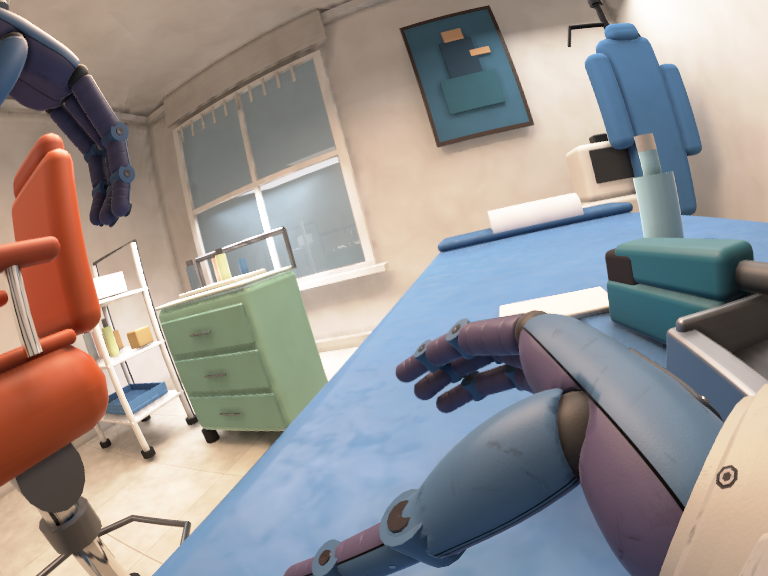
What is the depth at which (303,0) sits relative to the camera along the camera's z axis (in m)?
2.26

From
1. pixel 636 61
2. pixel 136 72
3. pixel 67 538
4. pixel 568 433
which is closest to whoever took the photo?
pixel 568 433

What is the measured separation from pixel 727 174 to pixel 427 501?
2.54m

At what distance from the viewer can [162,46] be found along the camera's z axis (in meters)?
2.15

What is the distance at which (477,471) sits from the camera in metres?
0.08

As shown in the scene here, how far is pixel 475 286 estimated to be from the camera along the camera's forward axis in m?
0.74

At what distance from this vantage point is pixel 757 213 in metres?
1.18

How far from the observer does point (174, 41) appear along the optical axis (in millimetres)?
2158

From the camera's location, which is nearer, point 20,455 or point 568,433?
point 568,433

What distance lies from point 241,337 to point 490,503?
5.264 ft

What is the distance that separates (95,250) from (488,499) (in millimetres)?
3624

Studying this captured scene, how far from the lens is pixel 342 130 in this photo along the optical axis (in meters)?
2.75

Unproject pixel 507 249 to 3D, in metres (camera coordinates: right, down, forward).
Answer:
(0.428, -0.133, 1.186)

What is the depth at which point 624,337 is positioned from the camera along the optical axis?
30.6 cm

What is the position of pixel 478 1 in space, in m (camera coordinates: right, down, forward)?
(0.778, -2.357, 2.214)

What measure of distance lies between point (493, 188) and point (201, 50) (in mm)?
2864

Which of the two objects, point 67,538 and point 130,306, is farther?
point 130,306

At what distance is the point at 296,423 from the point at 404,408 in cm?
11.5

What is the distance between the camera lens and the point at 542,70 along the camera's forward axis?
88.28 inches

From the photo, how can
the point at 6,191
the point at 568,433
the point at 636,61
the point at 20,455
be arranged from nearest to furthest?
1. the point at 568,433
2. the point at 20,455
3. the point at 636,61
4. the point at 6,191

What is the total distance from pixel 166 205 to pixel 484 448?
4.20 meters

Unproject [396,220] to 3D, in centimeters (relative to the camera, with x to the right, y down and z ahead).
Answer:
(9.9, -53.5, 280.1)

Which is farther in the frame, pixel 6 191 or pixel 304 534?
pixel 6 191
